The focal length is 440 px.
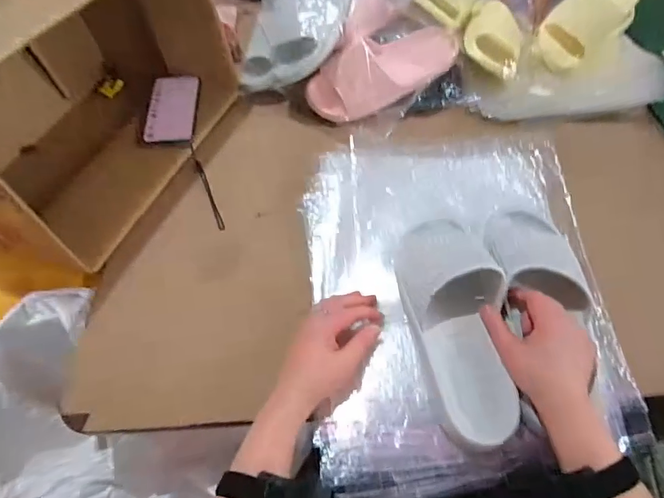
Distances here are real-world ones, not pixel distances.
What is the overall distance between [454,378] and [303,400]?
6.21 inches

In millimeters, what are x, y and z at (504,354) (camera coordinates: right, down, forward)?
(184, 112, 454)

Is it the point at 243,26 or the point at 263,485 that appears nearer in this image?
the point at 263,485

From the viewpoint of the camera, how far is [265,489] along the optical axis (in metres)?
0.40

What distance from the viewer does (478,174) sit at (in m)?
0.64

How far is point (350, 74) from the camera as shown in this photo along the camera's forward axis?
0.72 meters

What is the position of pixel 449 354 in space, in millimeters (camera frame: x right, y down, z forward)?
(125, 113, 460)

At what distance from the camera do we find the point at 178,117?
729 mm

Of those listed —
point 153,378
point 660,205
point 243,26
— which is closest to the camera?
point 153,378

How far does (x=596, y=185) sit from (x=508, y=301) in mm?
437

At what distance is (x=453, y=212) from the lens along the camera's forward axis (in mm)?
608

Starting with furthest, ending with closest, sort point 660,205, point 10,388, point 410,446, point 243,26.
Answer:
point 243,26 → point 660,205 → point 10,388 → point 410,446

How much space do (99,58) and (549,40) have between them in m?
0.83

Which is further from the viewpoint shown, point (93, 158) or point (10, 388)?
point (93, 158)

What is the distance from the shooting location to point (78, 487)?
21.72 inches

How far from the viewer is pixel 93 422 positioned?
1.620 ft

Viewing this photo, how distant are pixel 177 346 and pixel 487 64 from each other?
2.109 ft

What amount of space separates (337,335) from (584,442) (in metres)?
0.26

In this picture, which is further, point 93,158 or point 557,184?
point 93,158

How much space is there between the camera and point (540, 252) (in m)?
0.55

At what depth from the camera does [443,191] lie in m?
0.63

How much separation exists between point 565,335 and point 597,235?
428 millimetres

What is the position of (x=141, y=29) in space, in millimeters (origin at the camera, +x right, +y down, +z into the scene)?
(-319, -372, 775)
